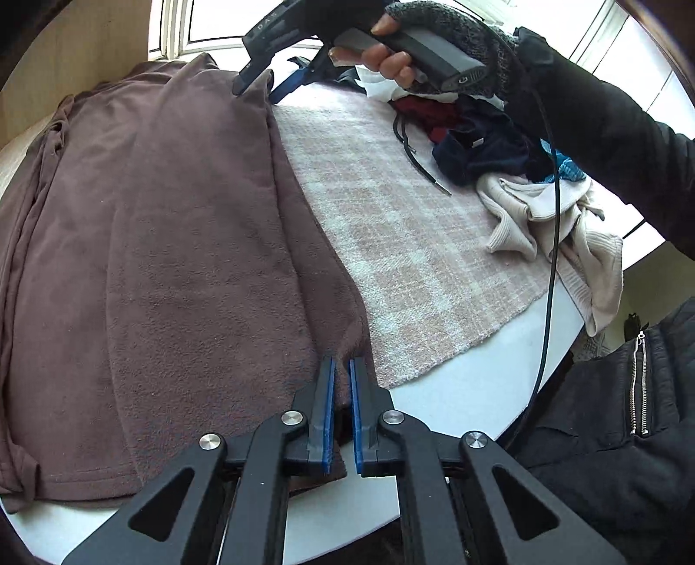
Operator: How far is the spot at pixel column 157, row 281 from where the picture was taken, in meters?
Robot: 0.125 m
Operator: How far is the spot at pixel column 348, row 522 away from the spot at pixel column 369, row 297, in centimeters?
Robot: 13.8 cm
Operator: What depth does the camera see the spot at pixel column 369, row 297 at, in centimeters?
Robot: 17.0 cm
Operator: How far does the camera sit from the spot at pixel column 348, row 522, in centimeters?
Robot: 10.7 cm
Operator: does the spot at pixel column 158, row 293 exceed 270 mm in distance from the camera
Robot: nope
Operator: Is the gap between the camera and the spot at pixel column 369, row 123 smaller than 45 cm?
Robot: yep
